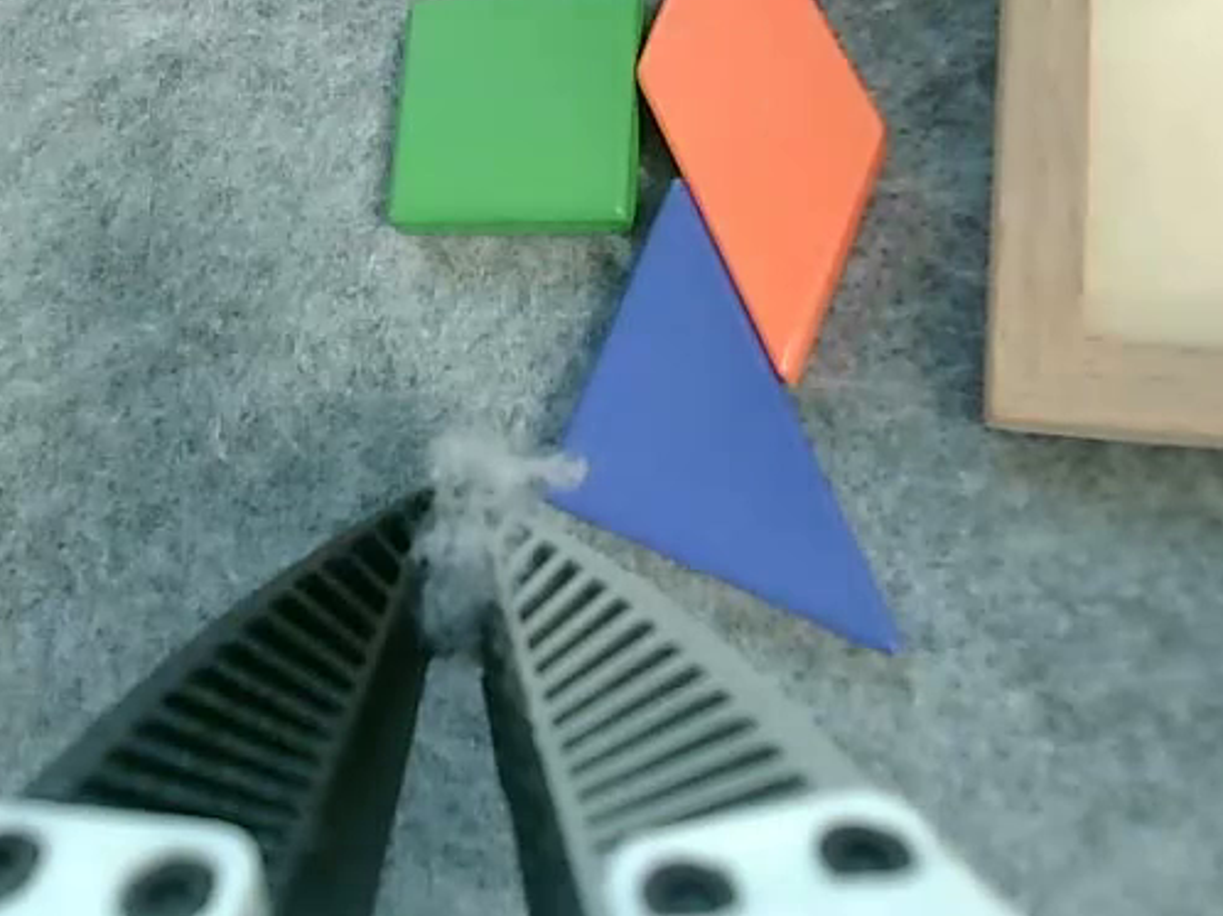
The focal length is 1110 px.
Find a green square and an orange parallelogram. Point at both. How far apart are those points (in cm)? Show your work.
Green square: at (516, 111), depth ≈ 15.9 cm
Orange parallelogram: at (764, 141), depth ≈ 14.5 cm
Difference across the image ≈ 3.3 cm
Depth difference = 15.9 − 14.5 = 1.4 cm
Distance = √(difference across the image² + depth difference²) = √(3.3² + 1.4²) = 3.6 cm
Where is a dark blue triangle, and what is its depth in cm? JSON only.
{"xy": [703, 458], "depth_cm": 13.9}
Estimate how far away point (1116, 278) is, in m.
0.14
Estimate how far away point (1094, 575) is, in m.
0.13
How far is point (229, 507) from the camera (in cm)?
17.2
